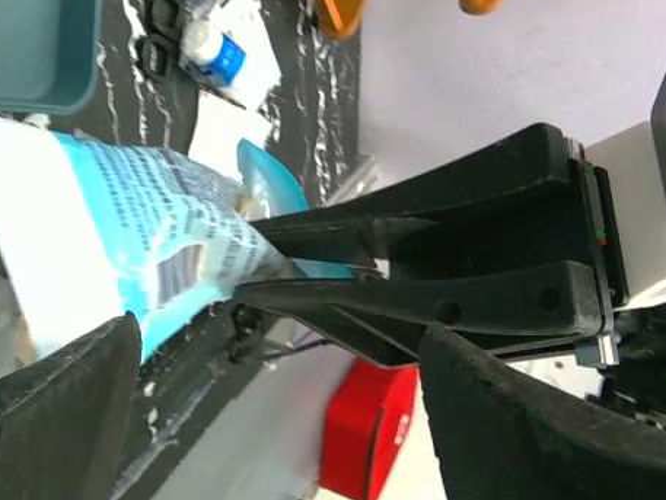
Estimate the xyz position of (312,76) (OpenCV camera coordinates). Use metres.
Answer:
(-0.023, -0.188, 0.618)

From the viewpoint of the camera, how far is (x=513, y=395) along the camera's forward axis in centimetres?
9.0

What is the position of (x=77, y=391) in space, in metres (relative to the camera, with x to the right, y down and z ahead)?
(-0.043, 0.024, 0.094)

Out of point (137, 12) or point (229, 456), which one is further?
point (229, 456)

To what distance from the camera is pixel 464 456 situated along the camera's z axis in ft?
0.33

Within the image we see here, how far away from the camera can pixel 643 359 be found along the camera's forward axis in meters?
0.28

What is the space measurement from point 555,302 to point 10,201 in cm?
16.2

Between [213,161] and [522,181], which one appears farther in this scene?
[213,161]

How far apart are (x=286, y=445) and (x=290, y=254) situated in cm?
65.8

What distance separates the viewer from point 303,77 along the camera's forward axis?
60.1cm

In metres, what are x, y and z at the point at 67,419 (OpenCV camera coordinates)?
(-0.043, 0.027, 0.089)

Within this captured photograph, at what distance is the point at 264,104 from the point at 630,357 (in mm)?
377

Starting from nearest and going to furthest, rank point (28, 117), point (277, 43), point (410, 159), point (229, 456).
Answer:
point (28, 117), point (277, 43), point (229, 456), point (410, 159)

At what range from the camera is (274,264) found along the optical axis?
0.725 feet

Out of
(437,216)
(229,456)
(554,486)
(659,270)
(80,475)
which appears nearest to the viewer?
(554,486)

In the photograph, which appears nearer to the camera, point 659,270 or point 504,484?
point 504,484

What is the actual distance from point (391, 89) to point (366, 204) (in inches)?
24.12

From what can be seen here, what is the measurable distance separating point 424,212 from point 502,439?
0.13m

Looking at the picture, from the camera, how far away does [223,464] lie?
2.117 feet

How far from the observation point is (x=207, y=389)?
56.7 centimetres

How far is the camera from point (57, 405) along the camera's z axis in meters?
0.09

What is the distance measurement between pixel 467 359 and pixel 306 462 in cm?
89.7

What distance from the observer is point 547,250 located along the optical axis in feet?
0.64
